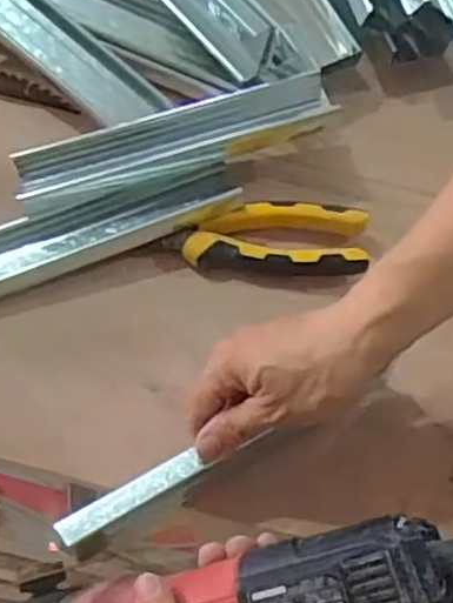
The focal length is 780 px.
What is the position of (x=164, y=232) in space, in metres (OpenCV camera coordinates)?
(-0.045, -0.049, 0.569)

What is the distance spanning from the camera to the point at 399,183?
62.9cm

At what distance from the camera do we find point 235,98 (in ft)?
1.942

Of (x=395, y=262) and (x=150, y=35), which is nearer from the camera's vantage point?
(x=395, y=262)

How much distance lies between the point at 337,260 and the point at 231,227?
82mm

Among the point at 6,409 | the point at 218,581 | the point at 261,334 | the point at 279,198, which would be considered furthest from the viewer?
the point at 279,198

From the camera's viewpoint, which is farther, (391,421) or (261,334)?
(391,421)

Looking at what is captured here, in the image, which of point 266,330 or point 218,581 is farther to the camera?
point 266,330

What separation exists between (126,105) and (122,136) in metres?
0.049

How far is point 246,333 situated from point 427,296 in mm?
113

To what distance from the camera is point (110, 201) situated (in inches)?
23.12

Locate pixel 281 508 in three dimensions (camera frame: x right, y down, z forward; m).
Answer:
(0.036, 0.136, 0.506)

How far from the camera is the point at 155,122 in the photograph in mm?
585

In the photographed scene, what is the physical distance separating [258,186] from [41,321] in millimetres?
194

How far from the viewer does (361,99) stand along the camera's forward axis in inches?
25.95

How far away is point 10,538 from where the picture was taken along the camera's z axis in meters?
1.190

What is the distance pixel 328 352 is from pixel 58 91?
341 mm

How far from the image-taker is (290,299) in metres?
0.577

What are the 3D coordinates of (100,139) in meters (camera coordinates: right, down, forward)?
(-0.093, -0.118, 0.583)

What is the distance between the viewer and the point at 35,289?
0.558 meters

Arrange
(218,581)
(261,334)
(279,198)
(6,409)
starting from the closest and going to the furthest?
(218,581) < (261,334) < (6,409) < (279,198)

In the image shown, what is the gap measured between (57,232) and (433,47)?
33.7 cm

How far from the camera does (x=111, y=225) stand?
58.4cm
